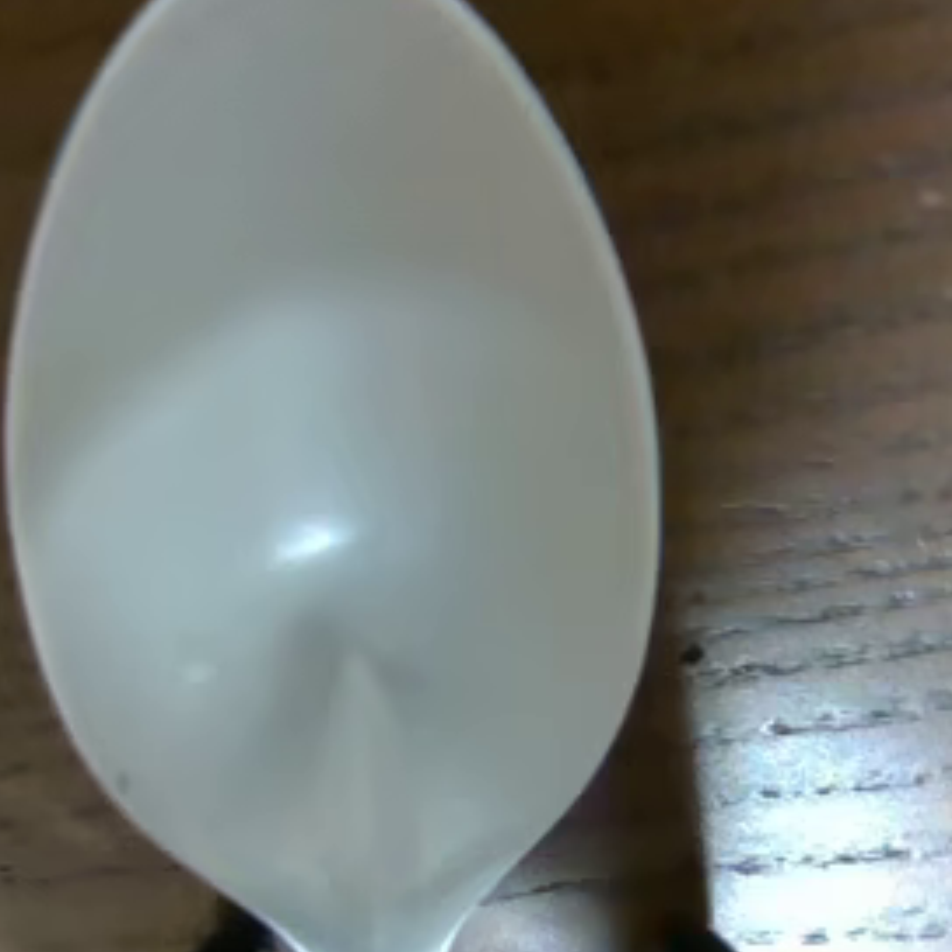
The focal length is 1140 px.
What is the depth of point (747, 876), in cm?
9.1
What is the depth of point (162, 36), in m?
0.07
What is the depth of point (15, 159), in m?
0.07
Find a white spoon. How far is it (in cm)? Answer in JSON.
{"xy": [337, 449], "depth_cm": 7.4}
